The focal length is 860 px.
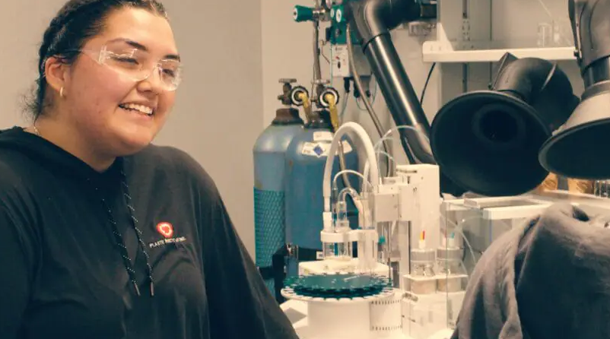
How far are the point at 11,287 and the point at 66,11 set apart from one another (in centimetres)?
52

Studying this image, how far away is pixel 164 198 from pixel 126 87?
10.0 inches

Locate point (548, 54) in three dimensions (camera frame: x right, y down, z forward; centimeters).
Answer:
(55, -26, 197)

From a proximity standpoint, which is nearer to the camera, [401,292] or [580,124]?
[580,124]

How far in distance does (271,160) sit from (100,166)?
1594 millimetres

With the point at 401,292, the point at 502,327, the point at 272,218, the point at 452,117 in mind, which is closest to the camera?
the point at 502,327

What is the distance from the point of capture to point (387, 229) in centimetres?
205

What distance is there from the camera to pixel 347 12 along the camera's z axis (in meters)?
2.66

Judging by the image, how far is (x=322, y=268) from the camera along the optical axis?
2.04 m

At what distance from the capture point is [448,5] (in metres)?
2.36

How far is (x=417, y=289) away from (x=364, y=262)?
15 centimetres

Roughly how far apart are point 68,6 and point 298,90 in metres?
1.62

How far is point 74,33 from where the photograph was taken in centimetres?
153

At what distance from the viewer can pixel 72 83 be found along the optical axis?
1.53 metres

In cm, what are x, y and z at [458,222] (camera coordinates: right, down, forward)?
(34, 12, 194)

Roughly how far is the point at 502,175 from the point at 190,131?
2318 mm

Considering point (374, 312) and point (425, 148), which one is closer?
point (374, 312)

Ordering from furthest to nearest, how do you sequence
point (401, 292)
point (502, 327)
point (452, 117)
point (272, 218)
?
1. point (272, 218)
2. point (401, 292)
3. point (452, 117)
4. point (502, 327)

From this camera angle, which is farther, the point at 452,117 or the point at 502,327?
the point at 452,117

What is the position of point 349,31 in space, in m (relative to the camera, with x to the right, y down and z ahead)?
(0.15, -0.45, 2.83)

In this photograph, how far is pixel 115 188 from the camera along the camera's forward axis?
1587 millimetres

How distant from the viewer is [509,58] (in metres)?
1.51

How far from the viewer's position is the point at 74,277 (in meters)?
1.44
